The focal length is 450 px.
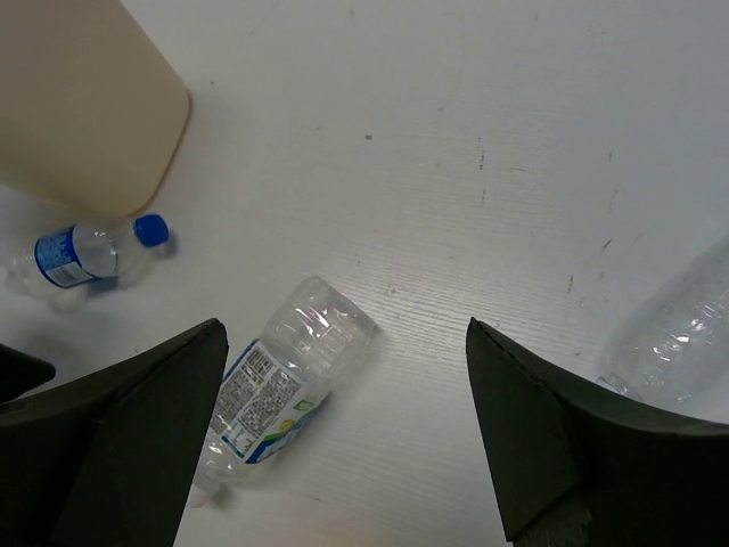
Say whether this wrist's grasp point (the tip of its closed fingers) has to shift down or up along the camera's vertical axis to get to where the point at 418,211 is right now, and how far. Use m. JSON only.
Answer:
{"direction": "up", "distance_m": 0.078}

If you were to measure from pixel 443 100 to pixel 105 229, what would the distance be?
380 mm

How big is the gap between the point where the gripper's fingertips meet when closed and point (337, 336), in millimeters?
184

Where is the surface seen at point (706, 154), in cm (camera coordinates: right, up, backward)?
(27.5, 10.1, -35.5)

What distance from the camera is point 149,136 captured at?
448 mm

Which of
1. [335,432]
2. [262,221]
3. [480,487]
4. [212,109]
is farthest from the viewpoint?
[212,109]

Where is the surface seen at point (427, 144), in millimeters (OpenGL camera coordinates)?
(59, 127, -417)

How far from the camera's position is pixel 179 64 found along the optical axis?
526 millimetres

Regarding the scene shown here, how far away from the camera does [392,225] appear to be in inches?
15.83

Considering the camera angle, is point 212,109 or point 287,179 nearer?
point 287,179

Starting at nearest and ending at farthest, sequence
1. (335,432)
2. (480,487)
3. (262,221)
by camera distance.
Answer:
(480,487), (335,432), (262,221)

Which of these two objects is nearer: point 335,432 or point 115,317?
point 335,432

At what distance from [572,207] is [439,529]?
0.27m

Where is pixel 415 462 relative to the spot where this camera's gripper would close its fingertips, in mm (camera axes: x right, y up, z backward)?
(45, -123, -192)

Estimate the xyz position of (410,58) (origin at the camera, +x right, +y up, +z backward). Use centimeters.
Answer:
(4.6, 22.4, -44.9)

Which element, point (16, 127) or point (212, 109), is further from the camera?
point (212, 109)

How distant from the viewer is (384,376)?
36.6 centimetres

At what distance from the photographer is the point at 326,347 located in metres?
0.33

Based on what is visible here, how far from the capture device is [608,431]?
6.4 cm

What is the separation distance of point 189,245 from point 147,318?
0.08 meters

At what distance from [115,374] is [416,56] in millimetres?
443

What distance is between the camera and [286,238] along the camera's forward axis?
1.391ft

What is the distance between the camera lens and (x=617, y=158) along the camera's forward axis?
1.216ft

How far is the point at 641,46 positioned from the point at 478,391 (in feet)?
1.36

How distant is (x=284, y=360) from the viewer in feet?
1.07

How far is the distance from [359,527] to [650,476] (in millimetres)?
329

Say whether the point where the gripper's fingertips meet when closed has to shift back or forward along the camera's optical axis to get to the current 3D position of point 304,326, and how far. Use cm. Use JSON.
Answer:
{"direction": "forward", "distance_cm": 18.0}
